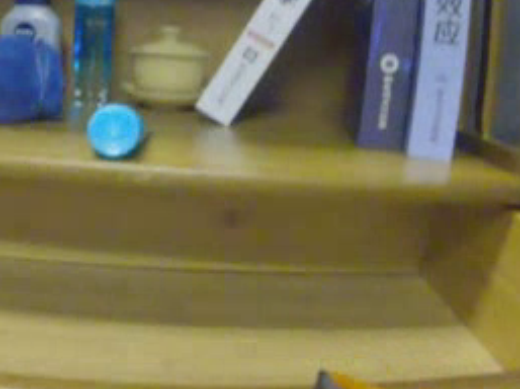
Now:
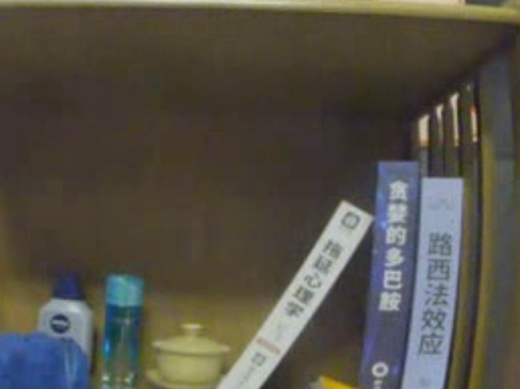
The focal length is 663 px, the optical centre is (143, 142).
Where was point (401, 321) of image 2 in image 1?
[413, 6]
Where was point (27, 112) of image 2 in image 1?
out of view
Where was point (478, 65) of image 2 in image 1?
out of view
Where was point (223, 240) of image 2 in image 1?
out of view
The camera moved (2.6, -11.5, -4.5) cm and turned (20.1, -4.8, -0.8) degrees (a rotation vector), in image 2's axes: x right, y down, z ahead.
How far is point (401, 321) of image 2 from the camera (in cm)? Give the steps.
In image 1: (413, 6)
Lens distortion: too large to triangulate
Depth by eye ≈ 48.3 cm
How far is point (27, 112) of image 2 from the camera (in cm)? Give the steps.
In image 1: out of view, so can't triangulate
Depth by eye ≈ 82.1 cm
